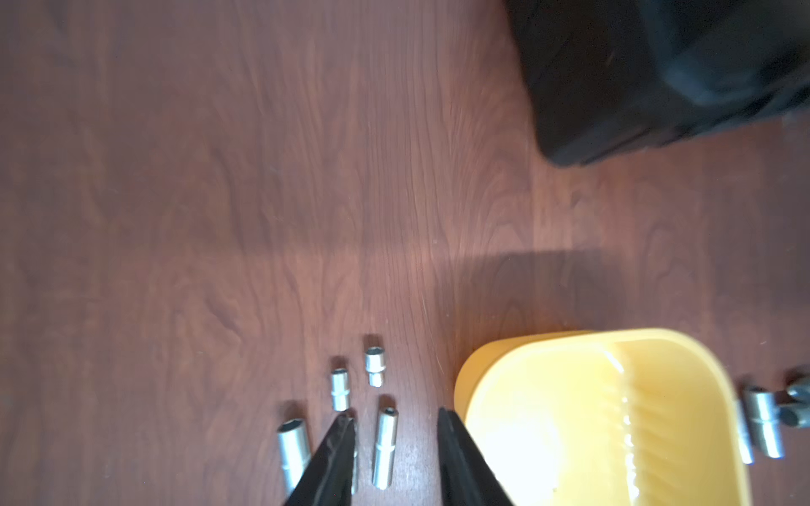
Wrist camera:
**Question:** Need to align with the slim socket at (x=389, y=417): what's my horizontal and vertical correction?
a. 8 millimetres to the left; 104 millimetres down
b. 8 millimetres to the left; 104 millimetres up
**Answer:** a. 8 millimetres to the left; 104 millimetres down

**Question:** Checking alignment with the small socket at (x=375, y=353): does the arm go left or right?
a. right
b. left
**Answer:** b. left

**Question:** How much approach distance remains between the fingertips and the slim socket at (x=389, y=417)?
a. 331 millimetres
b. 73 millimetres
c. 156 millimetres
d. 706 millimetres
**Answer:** b. 73 millimetres

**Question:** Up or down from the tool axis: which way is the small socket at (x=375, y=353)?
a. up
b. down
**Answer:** b. down

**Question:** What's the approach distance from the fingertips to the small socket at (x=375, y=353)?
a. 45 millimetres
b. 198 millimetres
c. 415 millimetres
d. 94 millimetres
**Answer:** d. 94 millimetres

